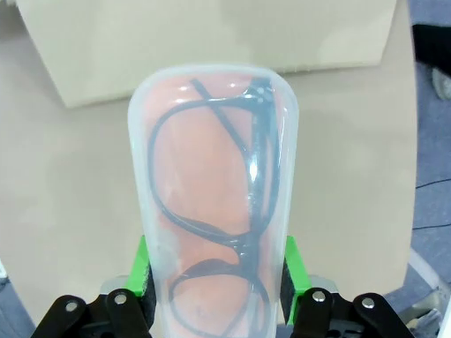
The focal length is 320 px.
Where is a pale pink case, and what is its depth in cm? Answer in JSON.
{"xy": [214, 176], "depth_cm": 11.2}
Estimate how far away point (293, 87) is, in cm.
33.7
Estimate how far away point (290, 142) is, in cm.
11.3
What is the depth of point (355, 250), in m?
0.413
